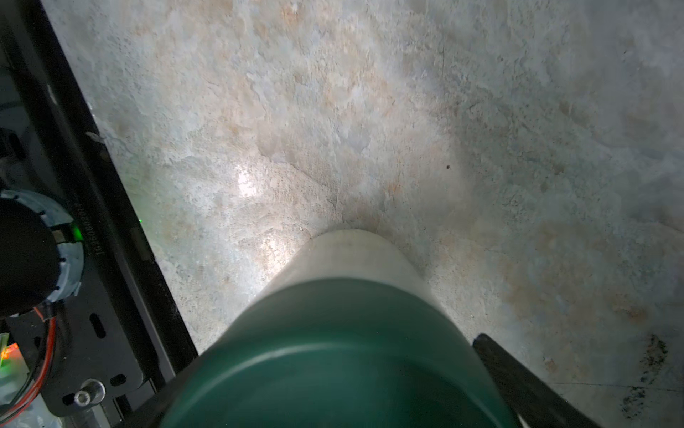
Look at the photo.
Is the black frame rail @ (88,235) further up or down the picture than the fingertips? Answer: In the picture, the black frame rail @ (88,235) appears further up.
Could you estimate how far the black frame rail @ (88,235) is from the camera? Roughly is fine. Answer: It's about 149 millimeters away.
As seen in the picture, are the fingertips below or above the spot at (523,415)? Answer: In the picture, the fingertips are above the spot at (523,415).
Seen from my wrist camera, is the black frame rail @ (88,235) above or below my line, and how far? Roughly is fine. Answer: Nudge it 9 millimeters up.
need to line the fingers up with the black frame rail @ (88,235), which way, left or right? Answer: Left, that's it.
